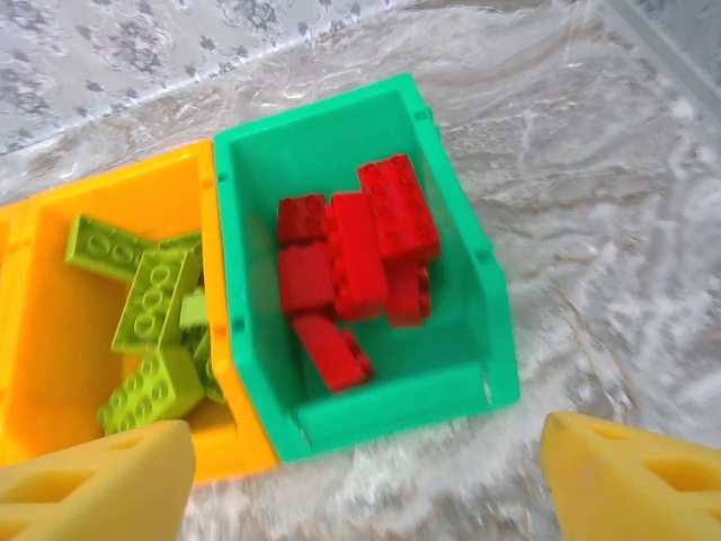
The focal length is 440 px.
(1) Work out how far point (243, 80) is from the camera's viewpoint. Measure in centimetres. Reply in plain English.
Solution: Along the camera's viewing axis, point (243, 80) is 39.5 centimetres out.
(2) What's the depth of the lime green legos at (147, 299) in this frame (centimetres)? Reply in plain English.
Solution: The camera is separated from the lime green legos at (147, 299) by 26.2 centimetres.
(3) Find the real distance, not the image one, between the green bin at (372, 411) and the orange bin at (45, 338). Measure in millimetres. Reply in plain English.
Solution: The distance separating the green bin at (372, 411) and the orange bin at (45, 338) is roughly 178 millimetres.
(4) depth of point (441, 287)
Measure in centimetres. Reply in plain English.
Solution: The camera is separated from point (441, 287) by 26.5 centimetres.
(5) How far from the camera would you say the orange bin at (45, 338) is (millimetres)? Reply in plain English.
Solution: The distance from the camera to the orange bin at (45, 338) is 233 millimetres.
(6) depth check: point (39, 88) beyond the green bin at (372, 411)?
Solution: yep
